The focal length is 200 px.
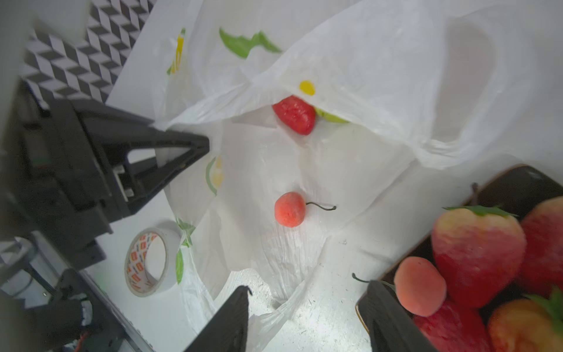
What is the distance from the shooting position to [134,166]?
15.9 centimetres

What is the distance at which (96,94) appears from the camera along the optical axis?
474mm

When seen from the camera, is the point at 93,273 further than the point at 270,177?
Yes

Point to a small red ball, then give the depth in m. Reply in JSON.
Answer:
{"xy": [289, 210], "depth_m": 0.223}

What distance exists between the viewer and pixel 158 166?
0.17 m

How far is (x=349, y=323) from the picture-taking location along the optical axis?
202 millimetres

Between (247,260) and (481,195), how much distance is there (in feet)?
0.84

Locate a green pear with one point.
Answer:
[330, 117]

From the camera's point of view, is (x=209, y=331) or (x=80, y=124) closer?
(x=209, y=331)

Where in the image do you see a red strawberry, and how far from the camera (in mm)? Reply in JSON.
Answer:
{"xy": [295, 114], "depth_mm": 242}

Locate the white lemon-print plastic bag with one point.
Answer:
[365, 76]

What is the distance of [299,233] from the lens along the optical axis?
9.36 inches

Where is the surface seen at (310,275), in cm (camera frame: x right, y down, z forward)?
(2.3, 10.2, 22.4)

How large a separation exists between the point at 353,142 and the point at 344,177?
0.141 ft

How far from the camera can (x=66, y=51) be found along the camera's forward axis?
430mm

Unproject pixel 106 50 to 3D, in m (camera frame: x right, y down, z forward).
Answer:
(-0.439, -0.287, 0.469)

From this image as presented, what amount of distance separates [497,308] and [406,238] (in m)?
0.08

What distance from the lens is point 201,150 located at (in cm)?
19.0

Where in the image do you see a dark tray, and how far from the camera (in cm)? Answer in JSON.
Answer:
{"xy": [502, 182], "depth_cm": 18.0}

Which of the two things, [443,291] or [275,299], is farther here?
[275,299]

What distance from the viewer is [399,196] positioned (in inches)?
8.47

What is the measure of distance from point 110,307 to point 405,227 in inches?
17.60
